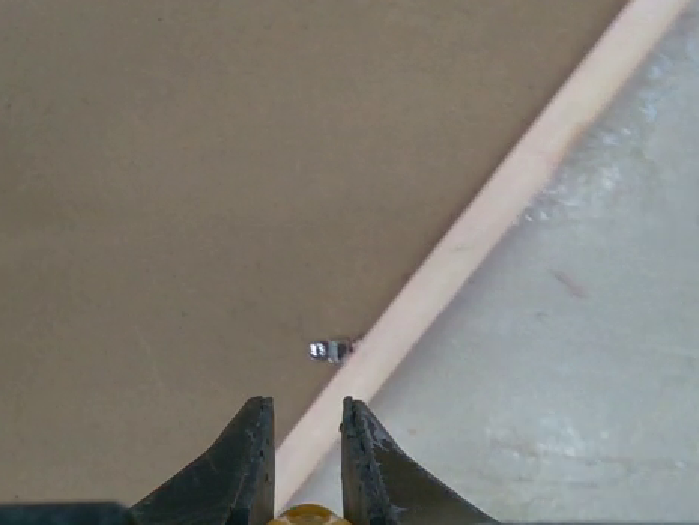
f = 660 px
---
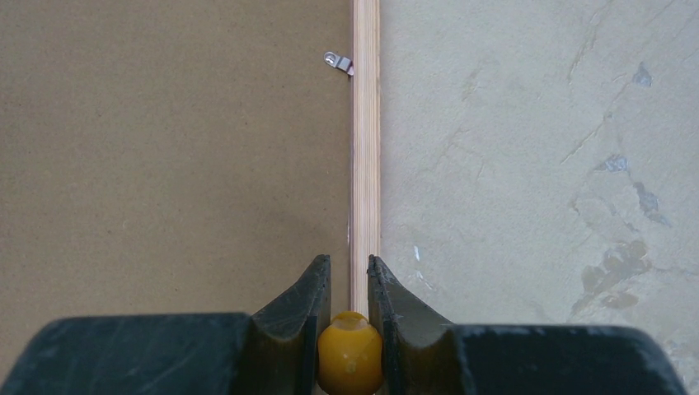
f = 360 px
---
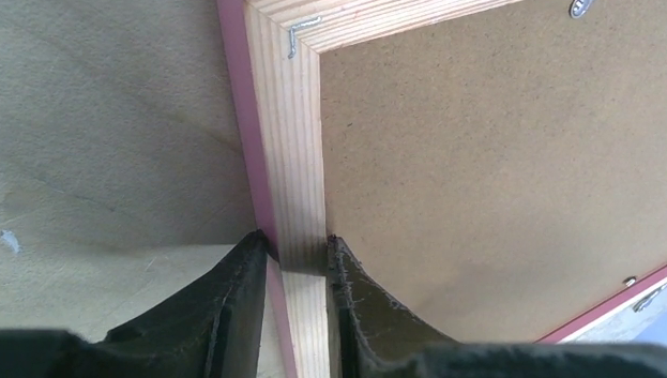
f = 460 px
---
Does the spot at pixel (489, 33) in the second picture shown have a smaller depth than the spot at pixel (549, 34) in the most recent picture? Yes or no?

no

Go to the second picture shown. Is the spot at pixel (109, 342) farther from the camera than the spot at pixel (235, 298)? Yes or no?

no

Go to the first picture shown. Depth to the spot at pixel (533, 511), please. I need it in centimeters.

25.0 cm

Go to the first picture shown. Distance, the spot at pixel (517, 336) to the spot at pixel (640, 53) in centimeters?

10.4 cm

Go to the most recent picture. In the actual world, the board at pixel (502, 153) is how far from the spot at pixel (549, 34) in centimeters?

4.6 cm

